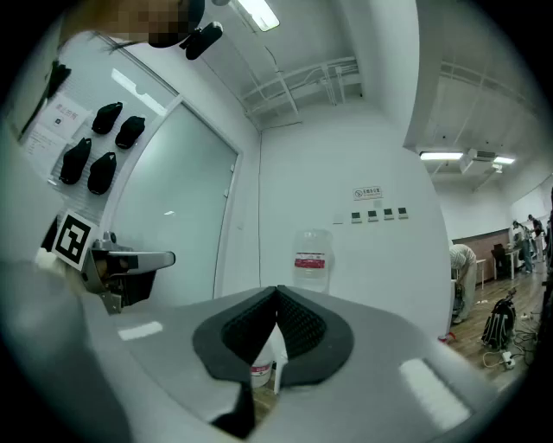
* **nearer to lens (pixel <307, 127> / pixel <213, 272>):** pixel <213, 272>
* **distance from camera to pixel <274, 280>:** 4 feet
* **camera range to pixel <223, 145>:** 5 feet
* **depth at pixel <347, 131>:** 4 feet
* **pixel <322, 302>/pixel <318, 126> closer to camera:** pixel <322, 302>
